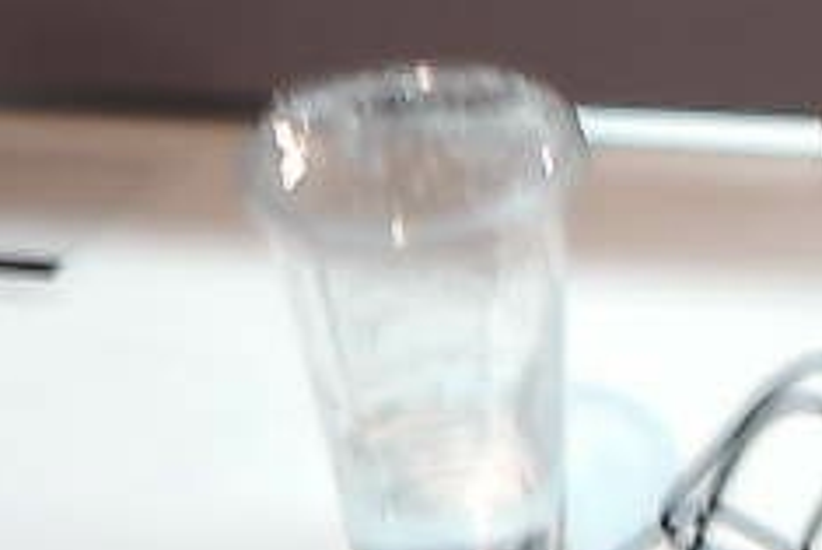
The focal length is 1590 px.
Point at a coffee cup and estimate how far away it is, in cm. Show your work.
Position in the image: (428, 331)
Edges: (302, 345), (564, 345)
Size in the image = 564 − 302 = 262 px
True size ≈ 7.3 cm
Depth = focal length × true size ÷ size in the image = 1590 × 7.3 ÷ 262 = 44.3 cm
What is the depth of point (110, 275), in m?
0.67
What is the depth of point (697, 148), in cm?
74.8
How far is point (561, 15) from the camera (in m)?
0.71
